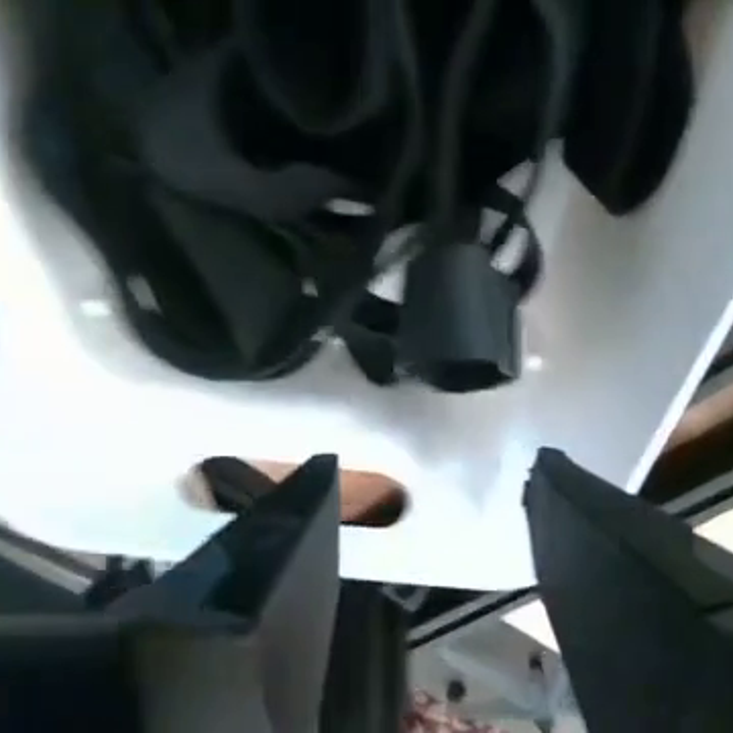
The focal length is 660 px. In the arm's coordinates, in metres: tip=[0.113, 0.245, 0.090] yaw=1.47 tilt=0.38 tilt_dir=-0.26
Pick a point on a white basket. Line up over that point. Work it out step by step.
White basket: at (92, 428)
Going straight down, the gripper lands at: (440, 368)
Error right in the picture ~ -0.080 m
Error up in the picture ~ -0.029 m
Picture right, in the arm's axes = (cos(yaw), sin(yaw)) = (cos(1.47), sin(1.47)) = (0.101, 0.995)
Picture up, in the arm's axes = (-sin(yaw), cos(yaw)) = (-0.995, 0.101)
Move = error right * picture right + error up * picture up = -0.080 * (0.101, 0.995) + (-0.029) * (-0.995, 0.101) = (0.021, -0.083) m
Target = tip + move = (0.113, 0.245) + (0.021, -0.083) = (0.134, 0.162) m
Distance to move = sqrt(0.021**2 + (-0.083)**2) = 0.086 m
Lined up already (within 0.02 m)? 0.086 >= 0.02, so no
